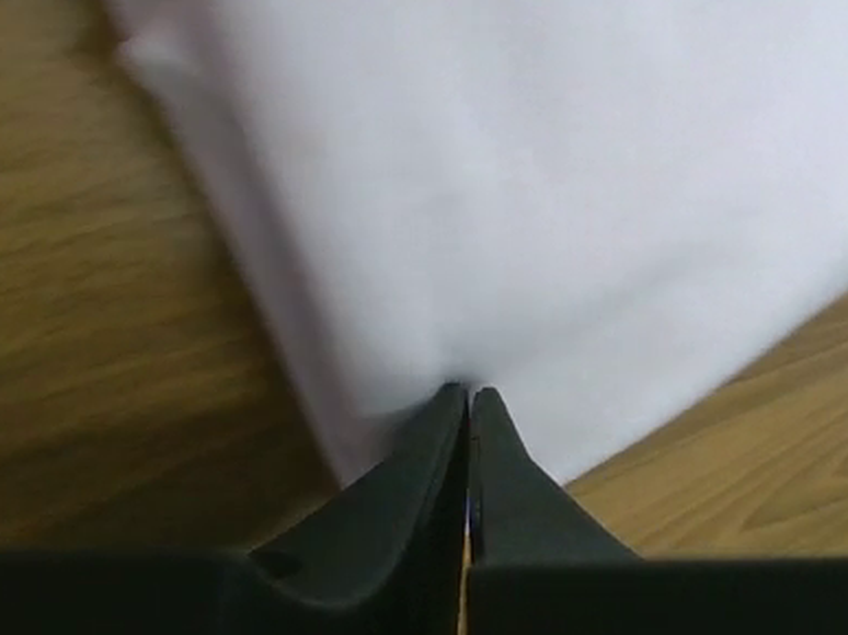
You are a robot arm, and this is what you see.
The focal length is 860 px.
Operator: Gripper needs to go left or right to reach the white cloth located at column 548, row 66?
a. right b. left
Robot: a. right
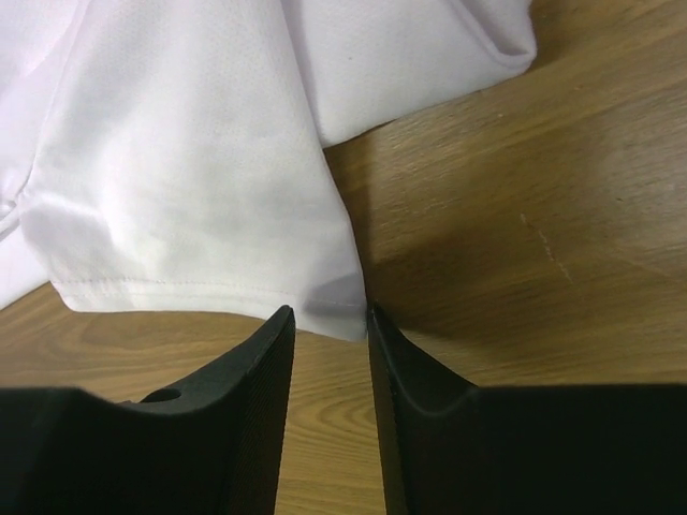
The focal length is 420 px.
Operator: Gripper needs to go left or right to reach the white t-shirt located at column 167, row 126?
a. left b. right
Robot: a. left
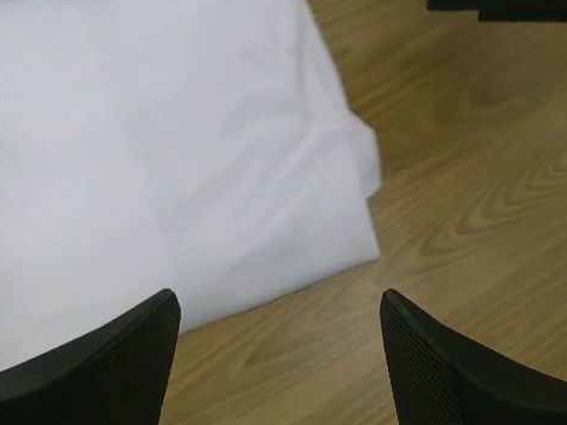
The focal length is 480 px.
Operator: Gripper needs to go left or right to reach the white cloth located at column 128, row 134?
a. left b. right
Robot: a. left
